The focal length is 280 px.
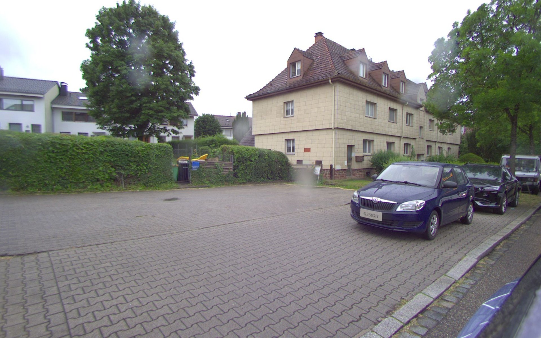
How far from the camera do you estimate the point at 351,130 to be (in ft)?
60.8

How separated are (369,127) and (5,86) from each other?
39.7 meters

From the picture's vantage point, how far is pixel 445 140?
3180 centimetres

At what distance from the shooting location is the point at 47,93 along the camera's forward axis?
114ft

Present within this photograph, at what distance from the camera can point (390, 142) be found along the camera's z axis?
2369cm

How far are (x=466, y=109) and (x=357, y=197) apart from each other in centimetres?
1017

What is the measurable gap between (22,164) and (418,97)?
94.3 ft

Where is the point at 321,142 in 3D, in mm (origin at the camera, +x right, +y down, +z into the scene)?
(3585, -1498, 18289)

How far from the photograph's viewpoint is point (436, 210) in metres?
5.19

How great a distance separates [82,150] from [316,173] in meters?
12.0

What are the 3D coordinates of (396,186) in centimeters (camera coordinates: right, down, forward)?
(260, 40, 562)

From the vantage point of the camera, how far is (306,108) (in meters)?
19.0

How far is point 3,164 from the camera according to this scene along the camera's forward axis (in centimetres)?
911

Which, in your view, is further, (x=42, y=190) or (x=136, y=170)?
(x=136, y=170)

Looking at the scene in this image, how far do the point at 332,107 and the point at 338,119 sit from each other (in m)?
0.83

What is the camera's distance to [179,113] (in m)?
26.1

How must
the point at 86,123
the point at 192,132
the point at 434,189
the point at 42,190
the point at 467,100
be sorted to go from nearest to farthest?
the point at 434,189 < the point at 42,190 < the point at 467,100 < the point at 86,123 < the point at 192,132

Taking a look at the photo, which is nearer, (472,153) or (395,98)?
(395,98)

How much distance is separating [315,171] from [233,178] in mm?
5067

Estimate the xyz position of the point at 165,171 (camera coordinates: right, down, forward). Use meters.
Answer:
(-4.62, 0.24, 12.79)

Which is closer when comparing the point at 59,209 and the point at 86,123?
the point at 59,209

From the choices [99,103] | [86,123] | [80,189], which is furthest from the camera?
[86,123]

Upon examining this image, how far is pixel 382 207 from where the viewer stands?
5.32 metres
